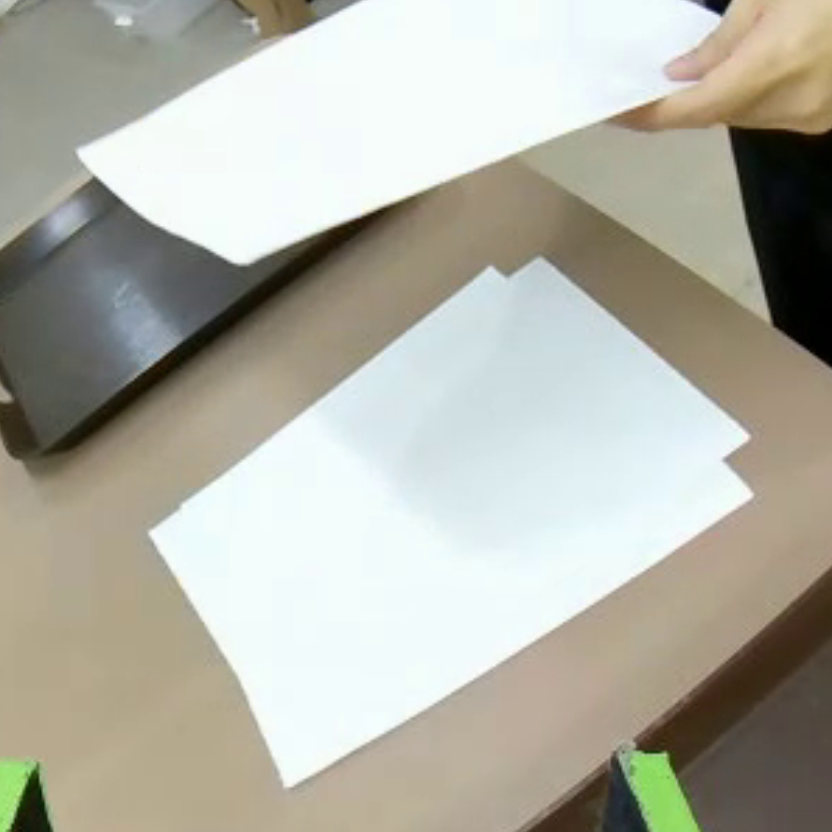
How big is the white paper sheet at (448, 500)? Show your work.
True size ≈ 31.2 cm
Edges: (226, 653), (656, 359)
Apparent size = √((656 - 226)² + (653 - 359)²) = 521 px
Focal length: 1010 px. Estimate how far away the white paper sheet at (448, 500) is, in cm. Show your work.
Distance from the camera = focal length × true size / apparent size = 1010 × 31.2 / 521 = 60.5 cm
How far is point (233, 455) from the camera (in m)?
0.682
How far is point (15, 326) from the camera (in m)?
0.870
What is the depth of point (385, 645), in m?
0.553
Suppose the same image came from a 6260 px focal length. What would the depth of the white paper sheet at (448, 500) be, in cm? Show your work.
Distance from the camera = focal length × true size / apparent size = 6260 × 31.2 / 521 = 374.9 cm
